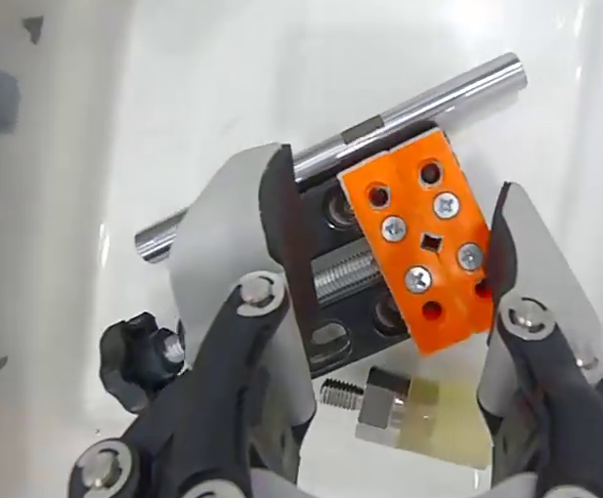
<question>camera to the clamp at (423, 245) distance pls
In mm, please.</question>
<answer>129</answer>
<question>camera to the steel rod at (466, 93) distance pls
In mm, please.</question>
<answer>163</answer>
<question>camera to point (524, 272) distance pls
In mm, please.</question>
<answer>95</answer>
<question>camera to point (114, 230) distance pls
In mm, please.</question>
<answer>204</answer>
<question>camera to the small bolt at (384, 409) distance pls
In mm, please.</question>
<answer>180</answer>
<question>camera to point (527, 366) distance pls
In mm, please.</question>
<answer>79</answer>
